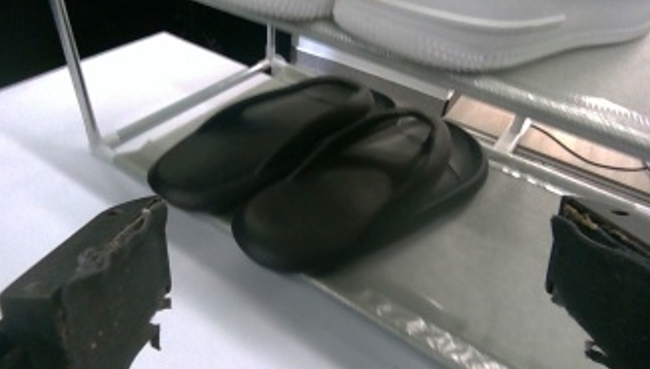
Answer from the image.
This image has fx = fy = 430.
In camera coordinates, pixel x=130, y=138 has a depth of 43cm.
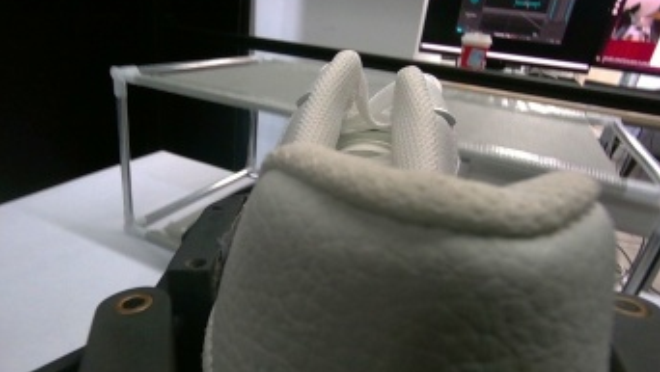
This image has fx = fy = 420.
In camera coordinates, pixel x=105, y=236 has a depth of 48cm.
